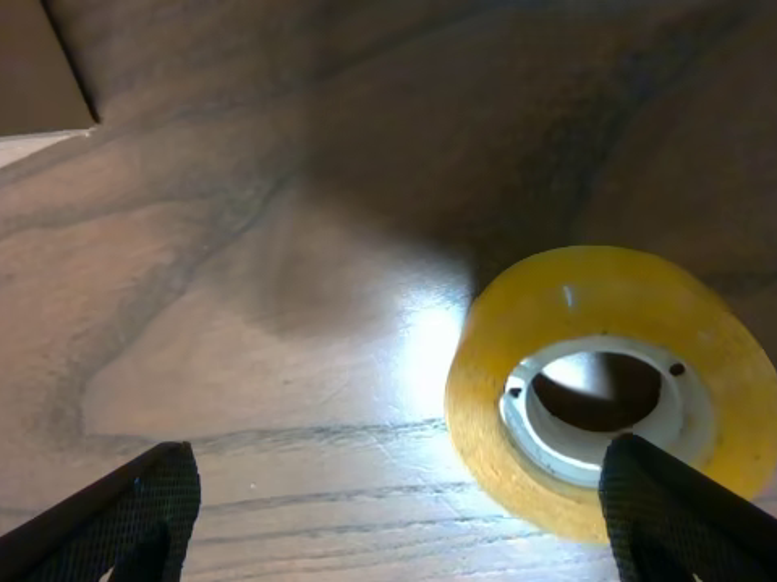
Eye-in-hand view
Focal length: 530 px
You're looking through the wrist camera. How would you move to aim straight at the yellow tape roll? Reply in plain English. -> You'd go 30 mm right and 35 mm up.
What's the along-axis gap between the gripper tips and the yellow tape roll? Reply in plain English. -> 5 mm forward.
